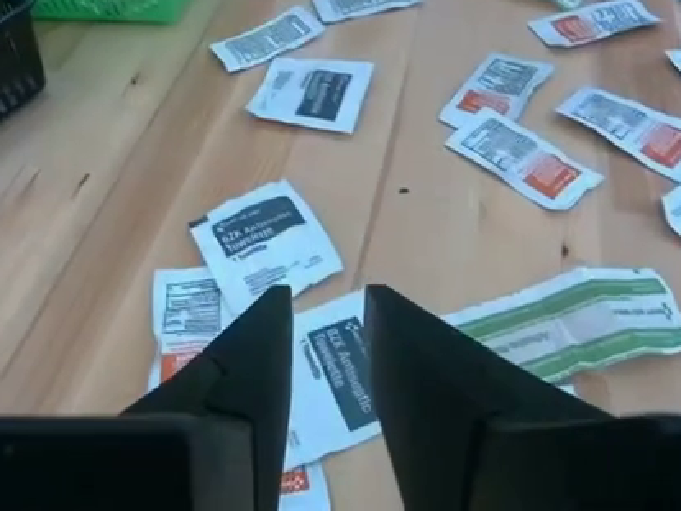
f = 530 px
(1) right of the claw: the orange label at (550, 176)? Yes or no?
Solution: Yes.
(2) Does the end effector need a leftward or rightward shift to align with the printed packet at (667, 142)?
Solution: Right.
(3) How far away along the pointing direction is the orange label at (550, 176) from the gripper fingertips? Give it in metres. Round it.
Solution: Approx. 0.13m.
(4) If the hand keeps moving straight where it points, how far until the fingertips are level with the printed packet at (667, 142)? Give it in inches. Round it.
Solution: Approx. 5in.
